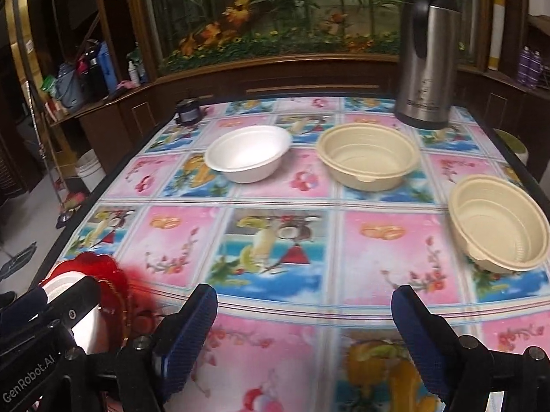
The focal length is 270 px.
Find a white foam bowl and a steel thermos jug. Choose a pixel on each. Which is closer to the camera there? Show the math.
White foam bowl: pixel (248, 153), depth ≈ 43.2 cm
Steel thermos jug: pixel (425, 55), depth ≈ 37.1 cm
Depths: 37.1 < 43.2
Closer: steel thermos jug
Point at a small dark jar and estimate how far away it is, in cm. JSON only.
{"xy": [188, 112], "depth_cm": 56.3}
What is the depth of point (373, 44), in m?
1.08
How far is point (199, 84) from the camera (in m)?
1.24
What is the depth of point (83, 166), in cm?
147.1
